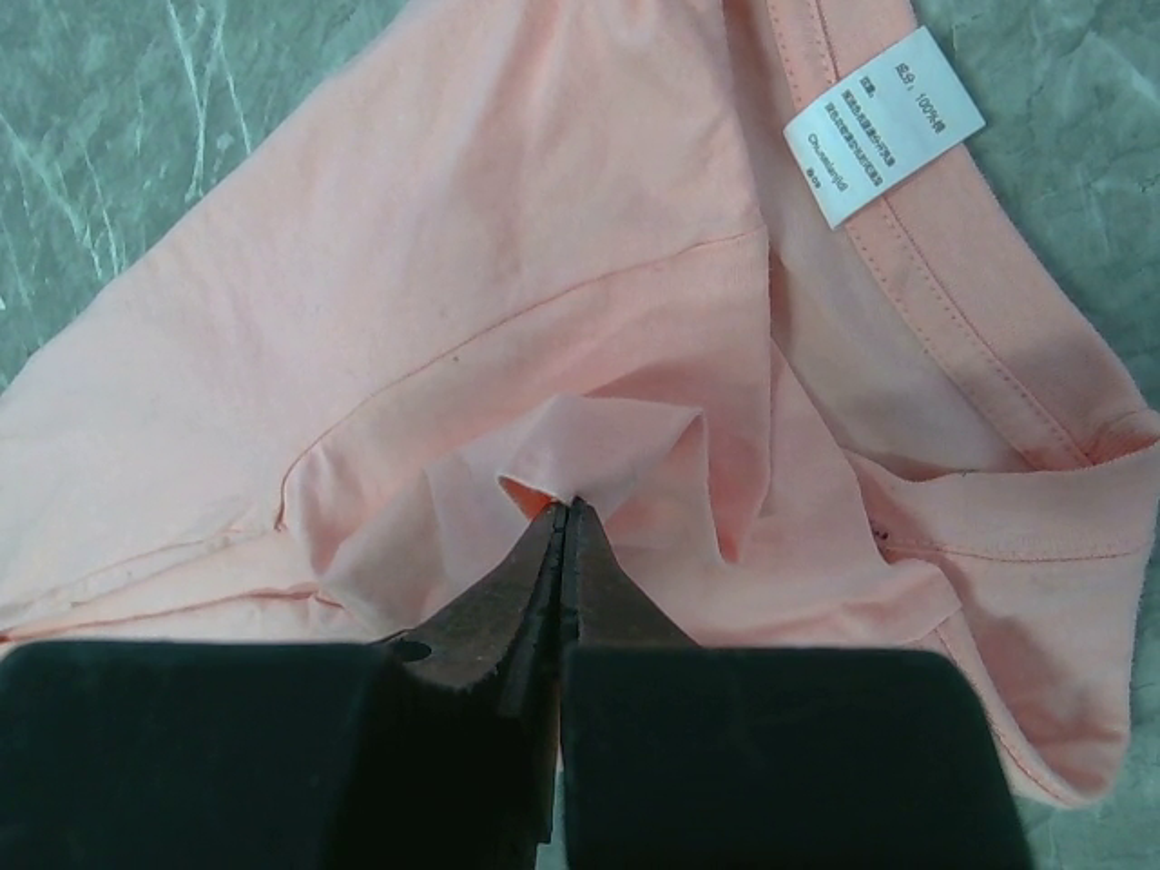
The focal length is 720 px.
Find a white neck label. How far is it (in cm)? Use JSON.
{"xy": [899, 109], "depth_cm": 14.8}
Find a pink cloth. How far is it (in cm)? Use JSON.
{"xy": [530, 263], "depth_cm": 20.6}
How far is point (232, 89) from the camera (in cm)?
24.4
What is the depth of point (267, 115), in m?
0.240
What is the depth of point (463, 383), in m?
0.225
